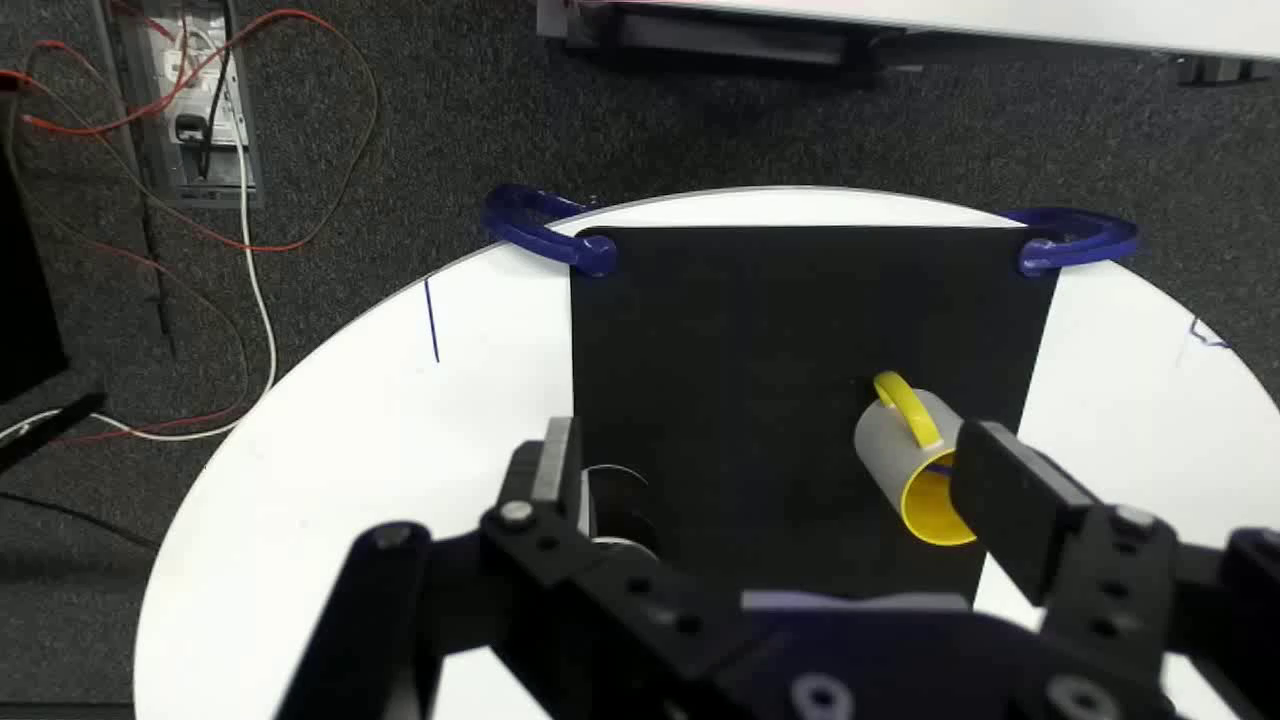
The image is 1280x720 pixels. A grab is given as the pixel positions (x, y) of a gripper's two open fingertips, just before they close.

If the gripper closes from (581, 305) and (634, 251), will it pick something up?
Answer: No

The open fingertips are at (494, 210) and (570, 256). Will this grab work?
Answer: No

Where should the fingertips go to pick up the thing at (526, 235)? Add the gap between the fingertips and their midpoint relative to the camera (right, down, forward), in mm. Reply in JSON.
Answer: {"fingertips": [[544, 262], [559, 214]], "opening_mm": 37, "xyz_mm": [-56, -86, 487]}

